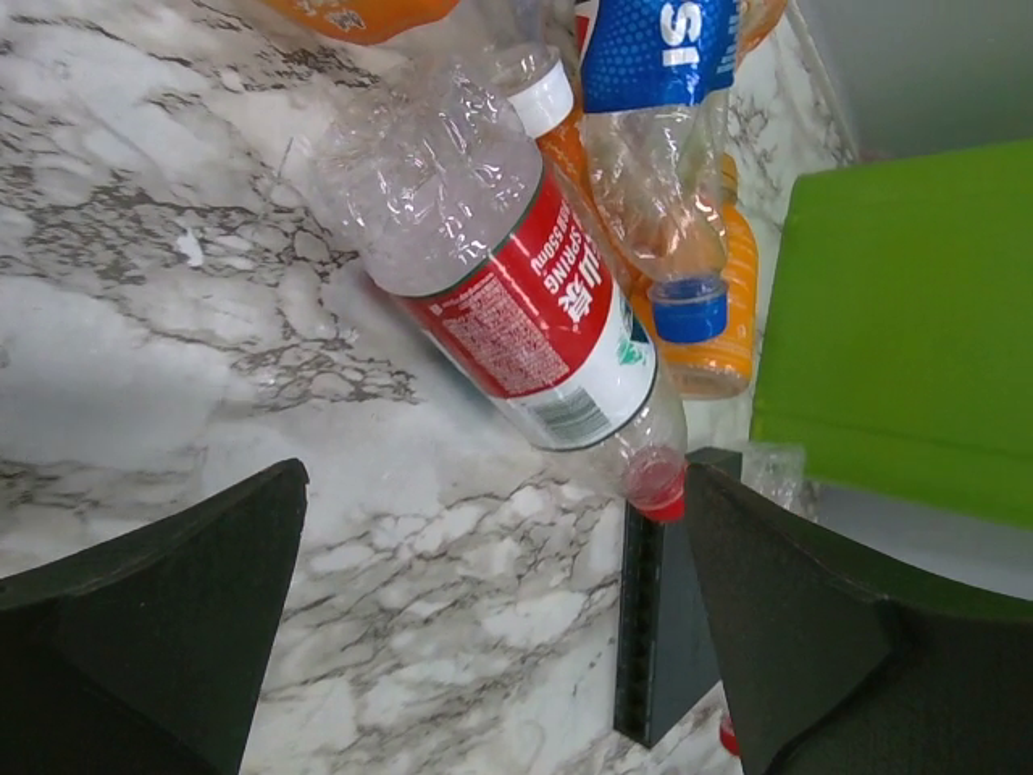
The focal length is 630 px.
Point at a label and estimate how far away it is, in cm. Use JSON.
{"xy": [539, 326], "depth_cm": 18.9}
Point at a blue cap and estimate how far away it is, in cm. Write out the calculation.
Position in the image: (690, 307)
Edge pixels: (653, 316), (727, 306)
Size in pixels = √((727 − 653)² + (316 − 306)²) = 75 px
True size ≈ 2.9 cm
Distance = focal length × true size ÷ size in pixels = 630 × 2.9 ÷ 75 = 24.4 cm
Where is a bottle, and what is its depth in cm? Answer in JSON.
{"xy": [431, 173], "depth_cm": 16.1}
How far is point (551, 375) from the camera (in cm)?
20.2
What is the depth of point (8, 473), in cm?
14.4
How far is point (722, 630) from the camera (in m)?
0.121
